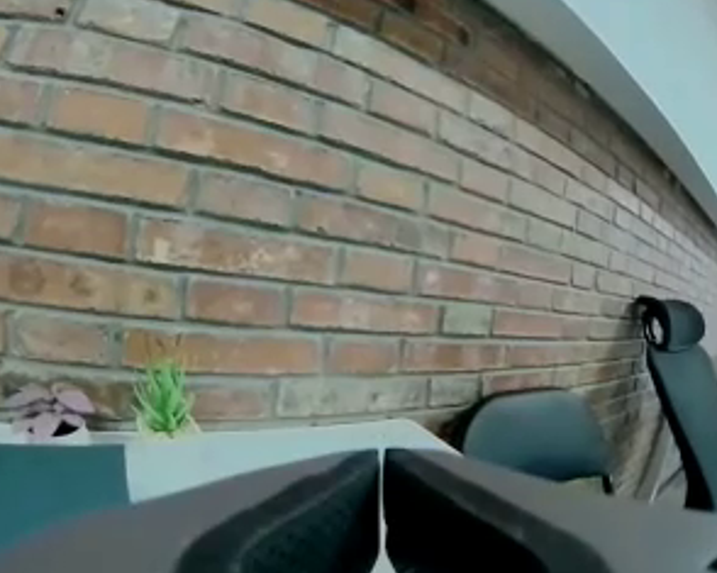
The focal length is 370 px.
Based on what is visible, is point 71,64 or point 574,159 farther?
point 574,159

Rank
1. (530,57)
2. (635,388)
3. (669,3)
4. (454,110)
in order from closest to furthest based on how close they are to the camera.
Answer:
(454,110), (530,57), (669,3), (635,388)

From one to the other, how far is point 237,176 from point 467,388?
1.565 ft

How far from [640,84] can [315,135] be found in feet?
2.19

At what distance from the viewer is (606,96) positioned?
0.64 meters

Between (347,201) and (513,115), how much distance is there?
36.6cm

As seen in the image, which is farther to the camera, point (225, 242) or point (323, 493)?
point (225, 242)

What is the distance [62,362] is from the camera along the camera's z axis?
32.0cm

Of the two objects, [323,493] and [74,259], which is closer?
[323,493]

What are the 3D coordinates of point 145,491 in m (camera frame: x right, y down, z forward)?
(-0.182, 0.175, 0.270)

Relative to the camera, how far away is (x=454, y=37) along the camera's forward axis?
497 mm

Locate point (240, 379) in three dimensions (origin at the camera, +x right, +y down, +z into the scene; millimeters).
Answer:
(-137, 108, 413)

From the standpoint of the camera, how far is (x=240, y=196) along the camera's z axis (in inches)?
15.34

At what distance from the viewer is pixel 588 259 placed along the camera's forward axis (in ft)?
2.44

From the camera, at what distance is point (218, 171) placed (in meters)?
0.38

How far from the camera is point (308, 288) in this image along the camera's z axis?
44.1 cm

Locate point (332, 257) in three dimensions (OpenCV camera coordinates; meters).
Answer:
(-0.032, -0.036, 0.451)

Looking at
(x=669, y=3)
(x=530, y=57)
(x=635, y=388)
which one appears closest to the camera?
(x=530, y=57)

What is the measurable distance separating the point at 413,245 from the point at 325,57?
27.4cm

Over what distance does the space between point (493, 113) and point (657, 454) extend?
5.216 ft

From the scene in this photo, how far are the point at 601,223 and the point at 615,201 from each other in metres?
0.10

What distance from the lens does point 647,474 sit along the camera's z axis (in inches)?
48.91

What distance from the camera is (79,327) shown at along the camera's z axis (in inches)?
12.84
